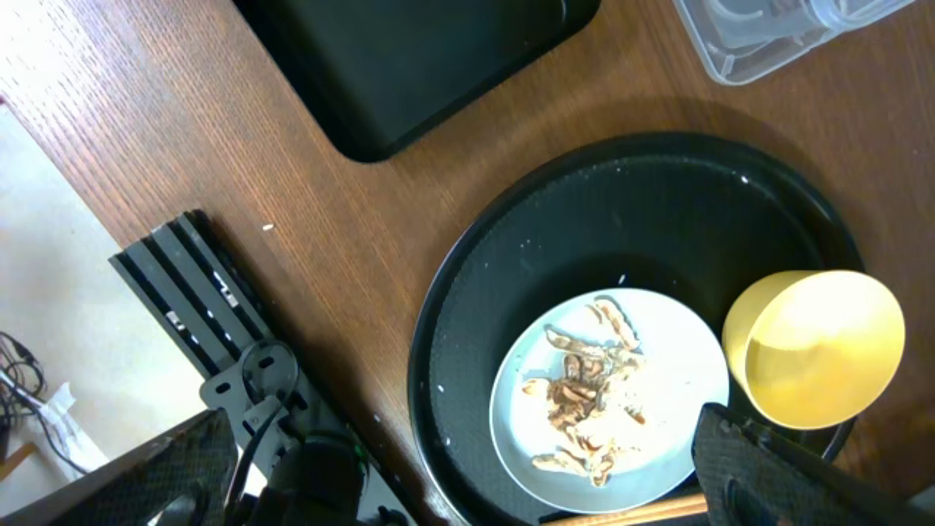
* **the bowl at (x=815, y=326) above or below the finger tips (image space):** Above.
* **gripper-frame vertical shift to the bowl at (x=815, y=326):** Down 13 cm.
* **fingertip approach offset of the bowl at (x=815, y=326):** 24 cm.
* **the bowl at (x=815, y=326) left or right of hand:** Right.
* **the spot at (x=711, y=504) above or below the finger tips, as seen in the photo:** Below.
